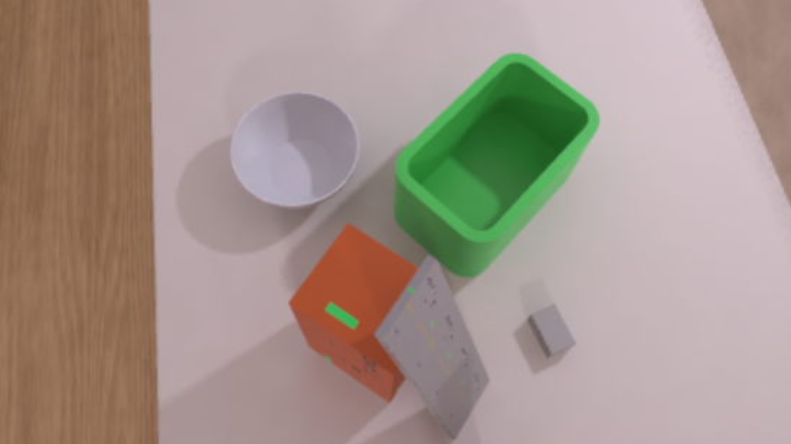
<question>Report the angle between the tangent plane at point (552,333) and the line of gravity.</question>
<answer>89°</answer>
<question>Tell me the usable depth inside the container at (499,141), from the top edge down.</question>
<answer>8.1 cm</answer>
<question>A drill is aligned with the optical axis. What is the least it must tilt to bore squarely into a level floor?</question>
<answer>21°</answer>
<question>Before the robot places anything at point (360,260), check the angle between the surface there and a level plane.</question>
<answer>0°</answer>
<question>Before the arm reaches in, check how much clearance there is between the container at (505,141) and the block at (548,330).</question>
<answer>5.2 cm</answer>
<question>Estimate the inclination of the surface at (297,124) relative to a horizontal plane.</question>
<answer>49°</answer>
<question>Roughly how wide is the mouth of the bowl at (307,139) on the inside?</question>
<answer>10.3 cm</answer>
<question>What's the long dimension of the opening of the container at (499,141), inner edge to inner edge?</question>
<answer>13.8 cm</answer>
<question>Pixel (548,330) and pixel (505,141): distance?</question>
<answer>17.2 cm</answer>
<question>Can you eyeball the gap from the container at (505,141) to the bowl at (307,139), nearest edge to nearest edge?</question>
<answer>3.6 cm</answer>
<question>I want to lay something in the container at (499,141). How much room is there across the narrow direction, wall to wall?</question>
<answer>8.0 cm</answer>
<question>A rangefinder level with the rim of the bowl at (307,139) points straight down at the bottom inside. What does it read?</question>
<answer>4.1 cm</answer>
